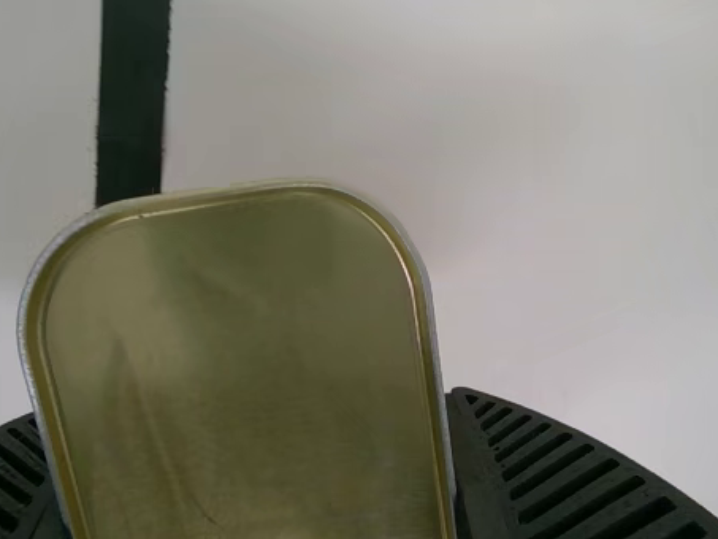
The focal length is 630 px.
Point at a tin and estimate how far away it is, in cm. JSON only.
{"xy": [246, 397], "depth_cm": 8.6}
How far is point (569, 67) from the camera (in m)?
0.203
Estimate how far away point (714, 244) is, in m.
0.218
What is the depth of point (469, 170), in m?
0.200
